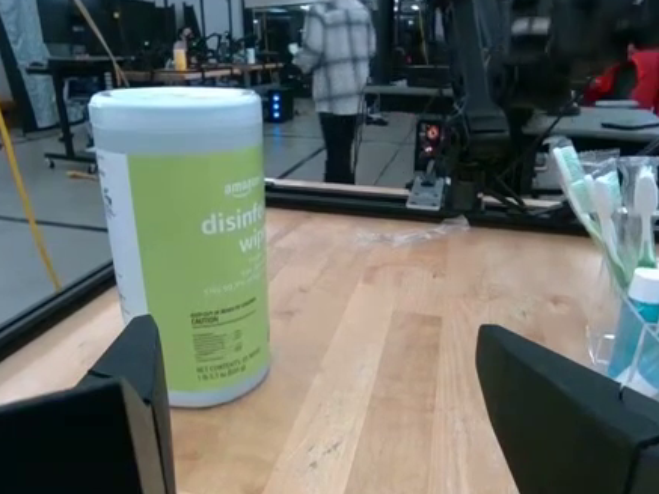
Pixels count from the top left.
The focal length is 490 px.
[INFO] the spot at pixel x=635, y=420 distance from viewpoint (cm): 6.4
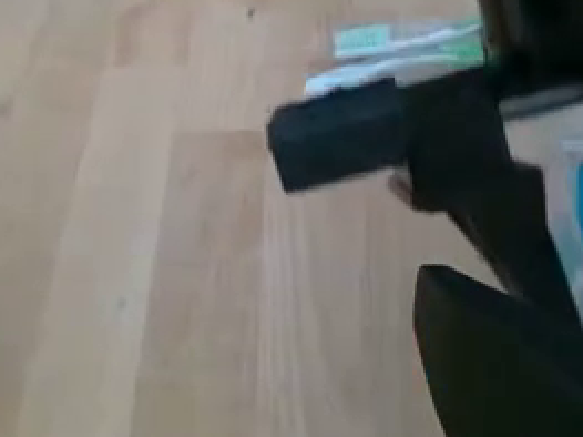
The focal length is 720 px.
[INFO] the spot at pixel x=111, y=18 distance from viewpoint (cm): 41.7
